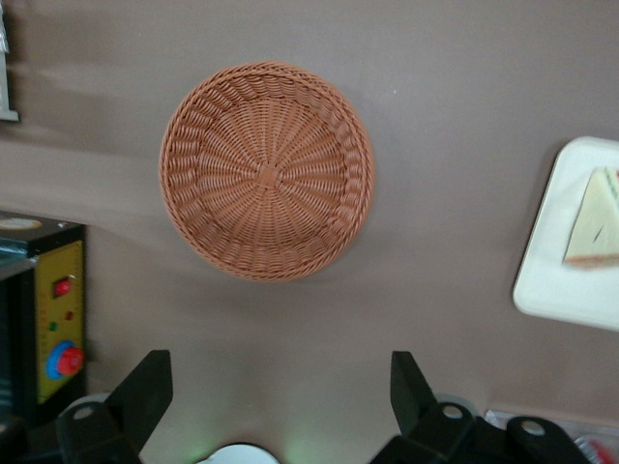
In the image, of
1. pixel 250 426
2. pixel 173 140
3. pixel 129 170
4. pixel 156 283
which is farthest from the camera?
pixel 250 426

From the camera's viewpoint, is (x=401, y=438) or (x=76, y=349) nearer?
(x=401, y=438)

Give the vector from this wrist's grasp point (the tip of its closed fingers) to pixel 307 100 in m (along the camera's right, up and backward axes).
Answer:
(0.005, 0.238, -0.344)

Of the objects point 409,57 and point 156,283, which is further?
point 156,283

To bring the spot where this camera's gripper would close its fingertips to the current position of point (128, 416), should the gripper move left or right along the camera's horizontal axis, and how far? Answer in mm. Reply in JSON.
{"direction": "left", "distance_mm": 44}

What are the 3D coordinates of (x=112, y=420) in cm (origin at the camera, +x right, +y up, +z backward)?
(-5.6, -5.2, -10.5)

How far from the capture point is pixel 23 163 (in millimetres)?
575

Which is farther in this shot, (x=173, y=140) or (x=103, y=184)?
(x=103, y=184)

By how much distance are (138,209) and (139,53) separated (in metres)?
0.225

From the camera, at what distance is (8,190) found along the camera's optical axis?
1.923 ft

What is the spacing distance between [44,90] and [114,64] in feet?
0.381

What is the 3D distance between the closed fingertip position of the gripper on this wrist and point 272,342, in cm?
47.8

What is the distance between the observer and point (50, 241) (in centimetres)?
51.4

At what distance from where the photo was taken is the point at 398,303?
0.593 meters

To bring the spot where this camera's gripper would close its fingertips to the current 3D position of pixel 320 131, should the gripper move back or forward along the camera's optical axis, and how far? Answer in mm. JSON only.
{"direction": "forward", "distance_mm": 363}

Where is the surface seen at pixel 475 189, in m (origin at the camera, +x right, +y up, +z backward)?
(0.238, 0.069, -0.546)

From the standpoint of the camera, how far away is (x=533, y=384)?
0.613m

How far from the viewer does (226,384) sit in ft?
2.117

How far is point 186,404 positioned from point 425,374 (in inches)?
16.42

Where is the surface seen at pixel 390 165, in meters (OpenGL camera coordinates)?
(0.113, 0.103, -0.544)

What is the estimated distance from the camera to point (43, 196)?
585mm

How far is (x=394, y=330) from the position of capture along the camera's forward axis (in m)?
0.604

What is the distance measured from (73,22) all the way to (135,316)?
0.448 meters

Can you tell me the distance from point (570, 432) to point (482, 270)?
33.3 cm

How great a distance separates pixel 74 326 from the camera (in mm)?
596

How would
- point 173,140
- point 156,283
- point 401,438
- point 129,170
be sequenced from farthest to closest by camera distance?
point 156,283 > point 129,170 > point 173,140 > point 401,438

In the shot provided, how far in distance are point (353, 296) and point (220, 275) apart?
215 millimetres
